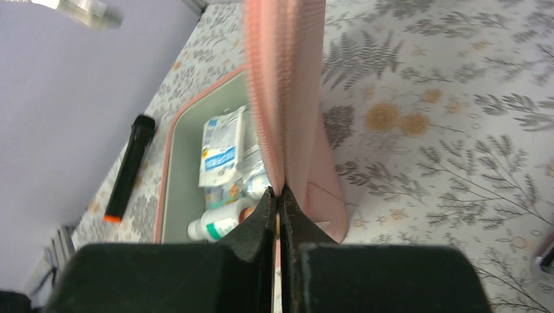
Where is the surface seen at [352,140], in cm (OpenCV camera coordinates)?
(8.9, -2.4, 34.7)

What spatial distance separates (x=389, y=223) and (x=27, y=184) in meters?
0.839

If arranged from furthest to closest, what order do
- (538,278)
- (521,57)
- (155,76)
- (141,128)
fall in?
(155,76), (141,128), (521,57), (538,278)

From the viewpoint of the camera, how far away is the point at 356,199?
1.037 ft

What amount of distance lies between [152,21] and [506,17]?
758 mm

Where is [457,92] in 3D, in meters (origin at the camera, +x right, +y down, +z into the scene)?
(0.187, -0.071, 0.295)

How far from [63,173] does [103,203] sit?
6.61 inches

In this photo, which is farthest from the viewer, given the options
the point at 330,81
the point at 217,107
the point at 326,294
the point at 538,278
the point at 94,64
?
the point at 94,64

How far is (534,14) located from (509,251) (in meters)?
0.237

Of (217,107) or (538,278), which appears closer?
(538,278)

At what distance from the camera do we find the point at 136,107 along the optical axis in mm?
790

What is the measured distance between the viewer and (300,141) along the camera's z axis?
0.149 meters

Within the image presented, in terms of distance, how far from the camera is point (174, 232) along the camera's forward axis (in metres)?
0.395

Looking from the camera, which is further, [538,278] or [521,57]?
[521,57]

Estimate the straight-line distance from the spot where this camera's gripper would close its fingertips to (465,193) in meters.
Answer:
0.204

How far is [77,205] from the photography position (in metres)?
0.783

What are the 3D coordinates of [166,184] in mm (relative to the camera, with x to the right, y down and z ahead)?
(-164, 37, 411)

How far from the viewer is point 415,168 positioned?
0.292 metres

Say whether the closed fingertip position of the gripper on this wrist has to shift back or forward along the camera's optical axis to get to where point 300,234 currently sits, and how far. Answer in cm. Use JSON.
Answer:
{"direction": "back", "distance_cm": 6.4}

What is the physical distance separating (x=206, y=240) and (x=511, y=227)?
345 millimetres

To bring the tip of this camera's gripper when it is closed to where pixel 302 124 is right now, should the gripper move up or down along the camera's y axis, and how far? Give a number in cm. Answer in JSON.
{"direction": "up", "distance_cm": 3.7}

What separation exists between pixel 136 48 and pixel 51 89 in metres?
0.219

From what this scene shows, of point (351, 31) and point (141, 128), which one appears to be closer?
point (351, 31)

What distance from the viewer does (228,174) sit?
1.259 feet

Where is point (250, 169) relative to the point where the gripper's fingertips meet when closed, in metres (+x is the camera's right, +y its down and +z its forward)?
(-0.038, -0.005, 0.232)

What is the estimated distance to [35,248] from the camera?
754 millimetres

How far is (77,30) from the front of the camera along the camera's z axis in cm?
64.7
